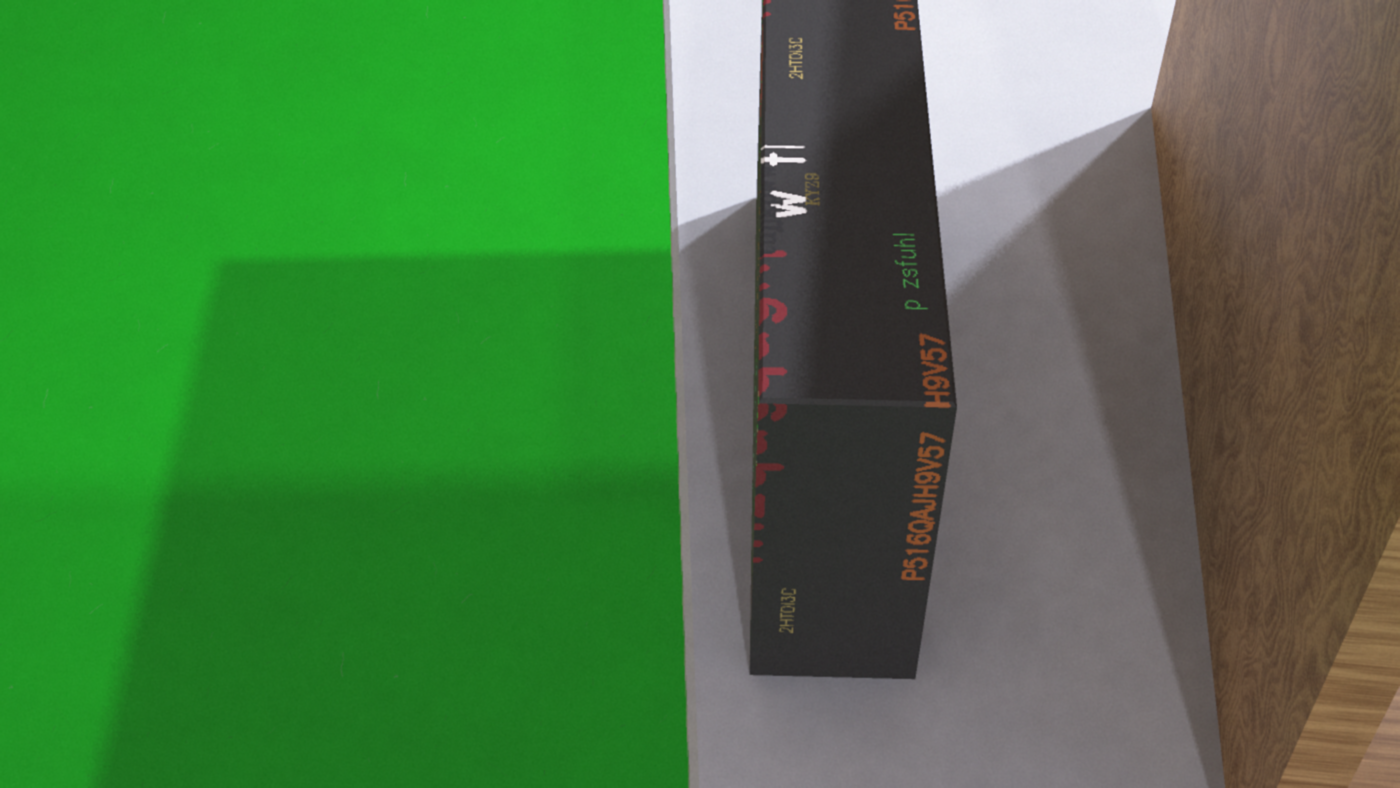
**Question:** Between the box at x=846, y=344 and the surface at x=770, y=84, what's closest to the camera?
**Answer:** Looks like the box at x=846, y=344.

**Question:** Identify the one closer to the camera: the surface at x=24, y=207 or the surface at x=397, y=720.
**Answer:** The surface at x=397, y=720 is closer.

**Question:** Estimate the distance from the camera to the surface at x=1394, y=239. A rough figure will do.
**Answer:** That's 291 millimetres.

**Question:** Compare the depth of the surface at x=846, y=527 and the surface at x=463, y=767; which is closer to the camera?
**Answer:** The surface at x=846, y=527 is the nearer one.

**Question:** depth of the surface at x=879, y=207
A rough figure will do.
**Answer:** Around 371 millimetres.

